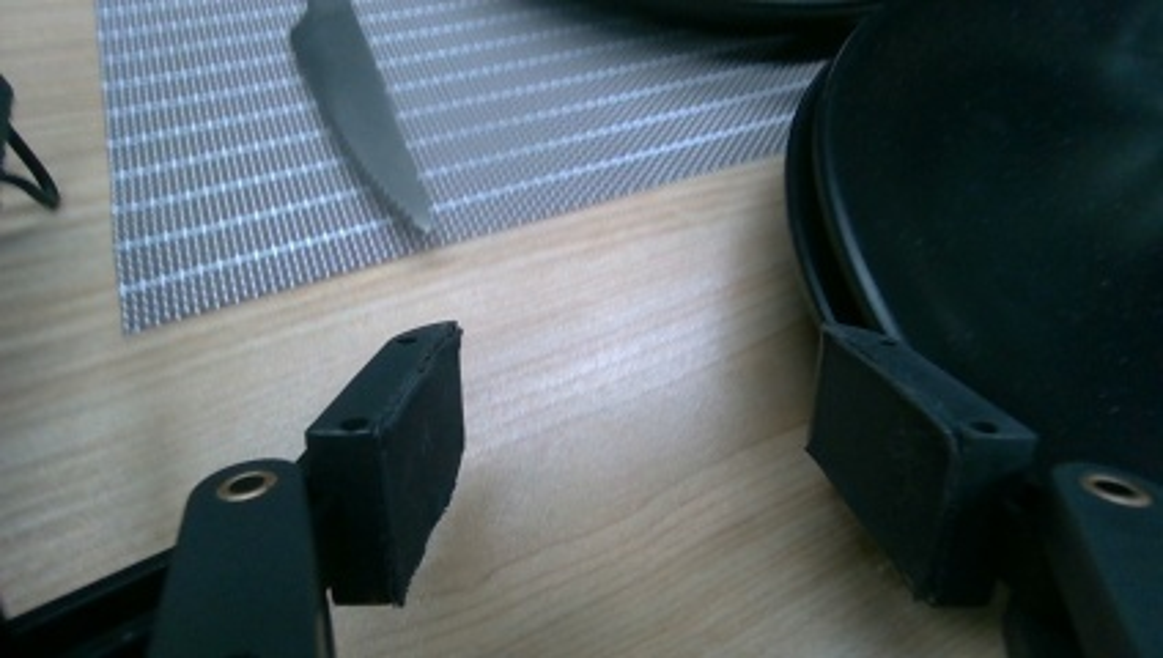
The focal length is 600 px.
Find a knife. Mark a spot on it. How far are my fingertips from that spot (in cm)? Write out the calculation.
Where the fingertips would meet: pixel (634, 370), depth ≈ 11.4 cm
Knife: pixel (327, 42), depth ≈ 17.6 cm
Ahead = object depth - fingertip depth = 17.6 - 11.4 = 6.2 cm
Right of the fingertips ≈ -8.6 cm
Down from the fingertips ≈ -9.4 cm
Distance = √(ahead² + right² + down²) = √(6.2² + (-8.6)² + (-9.4)²) = 14.2 cm
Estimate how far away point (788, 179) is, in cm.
12.6
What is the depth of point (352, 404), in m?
0.07
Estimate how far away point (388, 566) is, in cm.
6.8
